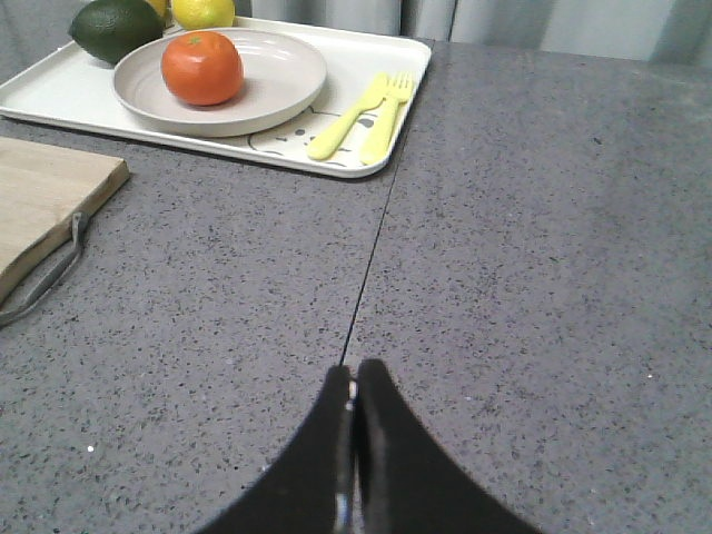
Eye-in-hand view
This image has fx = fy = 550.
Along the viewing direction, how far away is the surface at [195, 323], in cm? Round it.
34 centimetres.

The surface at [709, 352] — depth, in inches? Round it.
Its depth is about 13 inches.

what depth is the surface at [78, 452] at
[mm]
I'd estimate 275 millimetres.

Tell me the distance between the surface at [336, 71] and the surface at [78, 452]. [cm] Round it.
Roughly 44 centimetres in a straight line.

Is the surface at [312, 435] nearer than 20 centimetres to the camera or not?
yes

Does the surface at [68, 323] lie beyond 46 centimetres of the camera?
no

